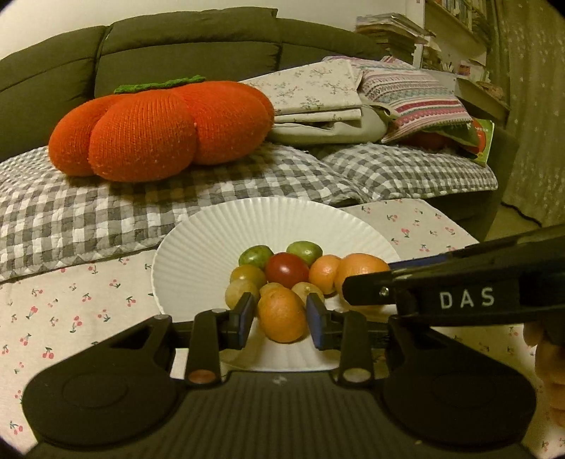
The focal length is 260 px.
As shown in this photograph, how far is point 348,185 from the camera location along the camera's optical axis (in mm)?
359

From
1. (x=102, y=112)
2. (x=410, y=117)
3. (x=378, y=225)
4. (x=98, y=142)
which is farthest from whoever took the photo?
(x=410, y=117)

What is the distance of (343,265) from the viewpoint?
183 millimetres

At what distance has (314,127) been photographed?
49.2cm

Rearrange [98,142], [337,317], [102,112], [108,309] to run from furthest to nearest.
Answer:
[102,112], [98,142], [108,309], [337,317]

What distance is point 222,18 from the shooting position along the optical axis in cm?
60.7

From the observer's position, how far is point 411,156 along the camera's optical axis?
0.482 metres

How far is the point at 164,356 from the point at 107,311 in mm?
164

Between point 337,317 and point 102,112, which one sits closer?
point 337,317

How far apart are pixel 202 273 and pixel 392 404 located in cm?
19.6

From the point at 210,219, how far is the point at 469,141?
718 millimetres

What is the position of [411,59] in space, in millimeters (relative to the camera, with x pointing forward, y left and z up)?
(923, -627, 847)

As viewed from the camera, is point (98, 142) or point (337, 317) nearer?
point (337, 317)

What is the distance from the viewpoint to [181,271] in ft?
0.677

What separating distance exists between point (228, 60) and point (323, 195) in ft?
1.987

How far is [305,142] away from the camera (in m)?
0.511

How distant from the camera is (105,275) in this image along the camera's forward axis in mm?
226

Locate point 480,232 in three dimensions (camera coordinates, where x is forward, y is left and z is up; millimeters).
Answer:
(696, -677, 18)

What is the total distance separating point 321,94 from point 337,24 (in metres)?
0.829

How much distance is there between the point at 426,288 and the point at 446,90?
726 millimetres

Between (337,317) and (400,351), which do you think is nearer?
(400,351)

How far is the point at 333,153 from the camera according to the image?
0.516m

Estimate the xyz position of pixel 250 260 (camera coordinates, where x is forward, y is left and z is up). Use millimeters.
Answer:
(231, 25, -20)
